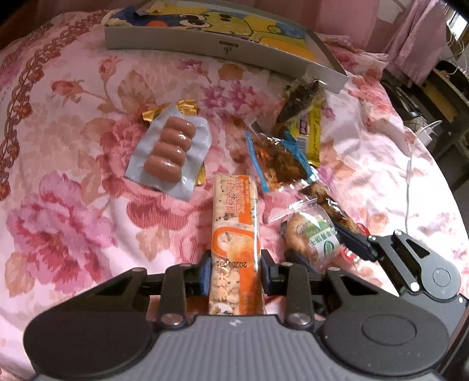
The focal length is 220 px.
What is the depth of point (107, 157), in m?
0.18
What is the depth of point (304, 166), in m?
0.26
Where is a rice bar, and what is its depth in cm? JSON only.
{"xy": [234, 234], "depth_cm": 14.5}
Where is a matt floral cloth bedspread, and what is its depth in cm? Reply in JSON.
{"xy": [73, 205], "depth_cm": 15.6}
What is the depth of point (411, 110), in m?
0.47
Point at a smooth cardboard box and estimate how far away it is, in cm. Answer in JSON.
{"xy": [223, 47], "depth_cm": 22.4}
